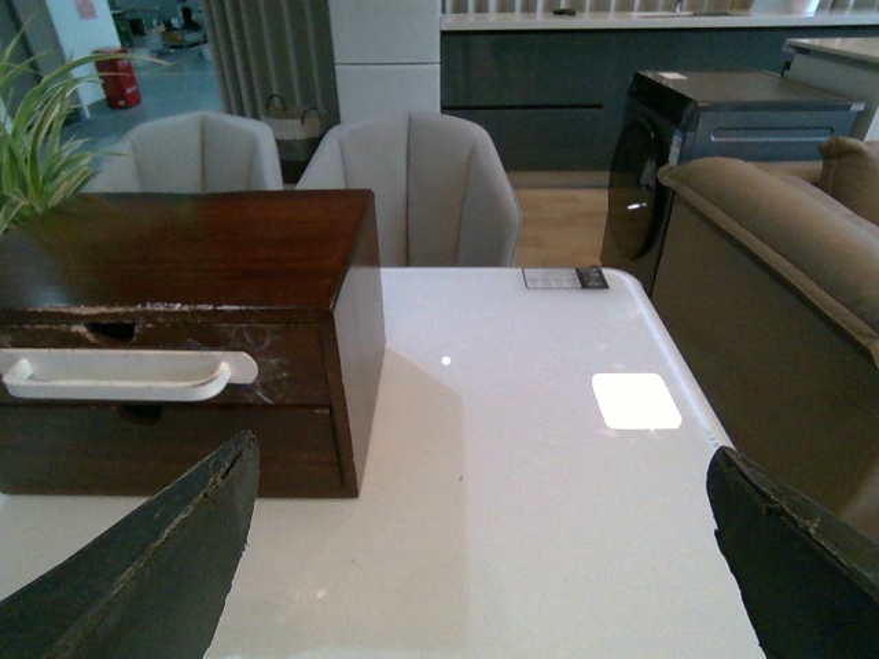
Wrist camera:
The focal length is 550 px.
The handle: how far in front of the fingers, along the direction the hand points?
27.8 cm
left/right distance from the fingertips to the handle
25.6 cm to the left
